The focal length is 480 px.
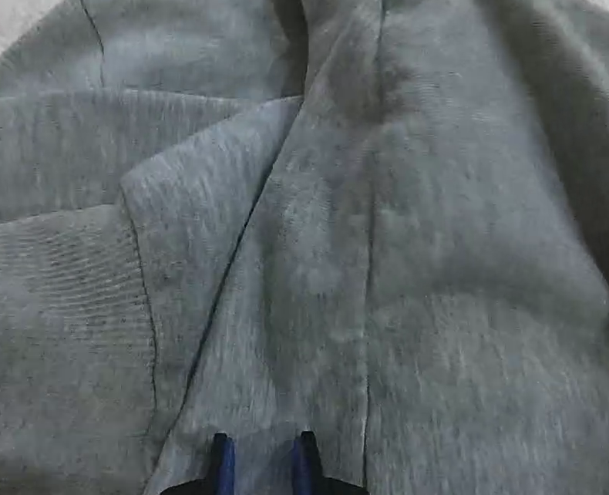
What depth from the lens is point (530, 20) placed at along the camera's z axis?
5.14 inches

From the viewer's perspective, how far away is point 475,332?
0.361 feet

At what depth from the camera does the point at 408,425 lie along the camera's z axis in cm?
10.0

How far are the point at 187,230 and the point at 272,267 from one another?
0.02 metres

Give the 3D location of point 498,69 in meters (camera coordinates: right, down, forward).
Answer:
(0.060, -0.057, 0.132)

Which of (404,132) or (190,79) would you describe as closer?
(404,132)

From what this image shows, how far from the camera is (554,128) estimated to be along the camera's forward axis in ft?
0.43

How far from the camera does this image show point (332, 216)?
0.12m

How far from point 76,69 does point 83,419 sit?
11.6 centimetres

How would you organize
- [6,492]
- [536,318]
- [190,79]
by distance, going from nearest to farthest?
[6,492] < [536,318] < [190,79]

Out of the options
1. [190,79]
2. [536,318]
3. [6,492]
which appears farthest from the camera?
[190,79]

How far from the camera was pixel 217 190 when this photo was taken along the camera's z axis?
0.404ft

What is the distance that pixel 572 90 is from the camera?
0.411 feet

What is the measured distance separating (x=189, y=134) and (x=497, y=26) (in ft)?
0.35

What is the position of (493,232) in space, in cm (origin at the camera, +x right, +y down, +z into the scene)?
(4.8, -0.5, 11.4)

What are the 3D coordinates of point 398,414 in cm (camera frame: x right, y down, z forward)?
(2.2, 3.7, 10.1)

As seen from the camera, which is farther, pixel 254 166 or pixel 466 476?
pixel 254 166

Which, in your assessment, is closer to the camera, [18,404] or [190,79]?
[18,404]

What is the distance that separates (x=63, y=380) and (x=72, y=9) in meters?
0.14

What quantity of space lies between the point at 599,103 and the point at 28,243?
6.71 inches

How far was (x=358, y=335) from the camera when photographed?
10.7 centimetres

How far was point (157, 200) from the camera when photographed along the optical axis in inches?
4.66
